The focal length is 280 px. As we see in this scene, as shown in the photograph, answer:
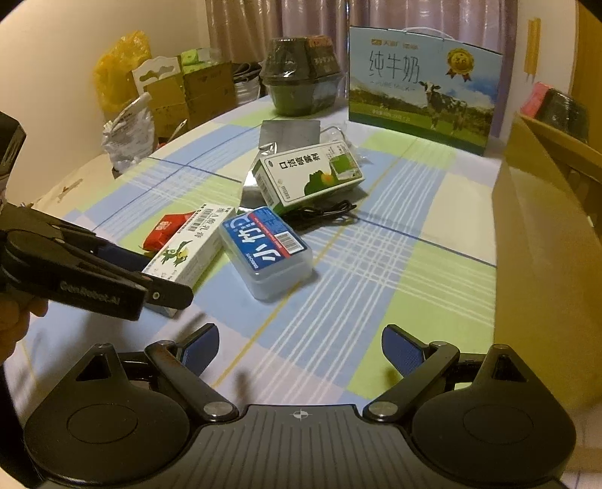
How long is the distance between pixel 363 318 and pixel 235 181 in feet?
0.791

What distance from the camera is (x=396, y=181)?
32.1 cm

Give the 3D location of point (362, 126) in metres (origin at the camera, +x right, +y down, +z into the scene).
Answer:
(0.118, -0.245, 0.466)

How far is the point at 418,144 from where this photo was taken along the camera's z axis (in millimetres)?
408

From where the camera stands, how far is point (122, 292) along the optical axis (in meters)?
0.124

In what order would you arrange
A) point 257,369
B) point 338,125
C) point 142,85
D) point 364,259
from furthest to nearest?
point 142,85 → point 338,125 → point 364,259 → point 257,369

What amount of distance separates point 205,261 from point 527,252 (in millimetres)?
255

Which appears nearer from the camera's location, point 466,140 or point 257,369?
point 257,369

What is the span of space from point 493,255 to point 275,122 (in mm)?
296

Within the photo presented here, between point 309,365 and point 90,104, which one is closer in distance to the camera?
point 309,365

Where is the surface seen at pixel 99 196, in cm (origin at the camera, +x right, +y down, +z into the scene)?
(-31.6, -10.4, 36.3)

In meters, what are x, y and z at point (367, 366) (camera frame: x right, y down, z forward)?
(0.043, 0.065, 0.164)

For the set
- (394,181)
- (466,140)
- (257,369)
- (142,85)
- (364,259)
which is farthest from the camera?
(142,85)

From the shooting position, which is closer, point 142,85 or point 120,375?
point 120,375

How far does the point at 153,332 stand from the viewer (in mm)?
186

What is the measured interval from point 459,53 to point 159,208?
493 mm

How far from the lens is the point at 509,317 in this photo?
0.155 m

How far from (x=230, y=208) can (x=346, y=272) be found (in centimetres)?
12.3

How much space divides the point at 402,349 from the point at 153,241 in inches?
9.13

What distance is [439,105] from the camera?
377 mm

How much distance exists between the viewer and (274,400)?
15.1cm

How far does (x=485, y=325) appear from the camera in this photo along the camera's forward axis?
0.574 feet

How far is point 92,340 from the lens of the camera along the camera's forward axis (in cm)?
17.9
